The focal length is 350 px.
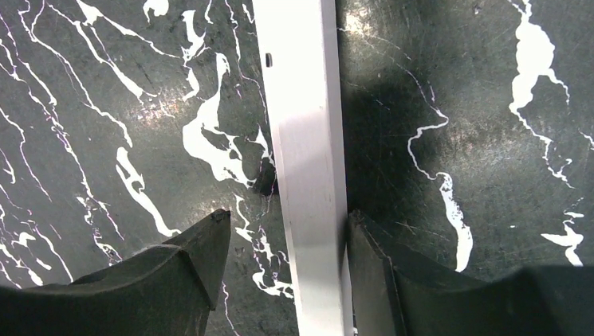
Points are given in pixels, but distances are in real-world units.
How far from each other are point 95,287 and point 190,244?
0.125 ft

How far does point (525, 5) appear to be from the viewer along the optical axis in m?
0.106

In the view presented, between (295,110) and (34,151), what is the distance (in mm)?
157

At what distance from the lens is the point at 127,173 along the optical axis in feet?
0.581

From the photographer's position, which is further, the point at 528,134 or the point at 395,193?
the point at 395,193

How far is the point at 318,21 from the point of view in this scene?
0.111m

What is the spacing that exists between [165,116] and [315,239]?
87mm

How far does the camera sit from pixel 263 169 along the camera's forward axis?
154 mm

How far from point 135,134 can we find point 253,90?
0.066 metres

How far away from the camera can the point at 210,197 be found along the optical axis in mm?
168

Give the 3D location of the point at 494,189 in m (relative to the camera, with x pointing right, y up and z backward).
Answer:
(0.076, -0.008, -0.130)

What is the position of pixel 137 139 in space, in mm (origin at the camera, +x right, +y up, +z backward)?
(-76, 13, -167)

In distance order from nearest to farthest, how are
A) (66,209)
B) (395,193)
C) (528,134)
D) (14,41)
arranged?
(528,134)
(395,193)
(14,41)
(66,209)

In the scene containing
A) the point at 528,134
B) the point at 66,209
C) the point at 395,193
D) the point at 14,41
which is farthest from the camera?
the point at 66,209

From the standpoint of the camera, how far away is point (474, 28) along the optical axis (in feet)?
0.367

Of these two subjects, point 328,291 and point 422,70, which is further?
point 328,291

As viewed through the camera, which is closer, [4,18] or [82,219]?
[4,18]

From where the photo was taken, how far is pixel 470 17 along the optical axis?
4.37 inches

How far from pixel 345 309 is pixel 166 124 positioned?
11.7 centimetres

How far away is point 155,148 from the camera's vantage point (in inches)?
6.54

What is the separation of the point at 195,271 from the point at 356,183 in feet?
0.246

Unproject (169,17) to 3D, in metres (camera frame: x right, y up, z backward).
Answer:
(-0.051, 0.060, -0.139)

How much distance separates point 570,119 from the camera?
0.374 ft
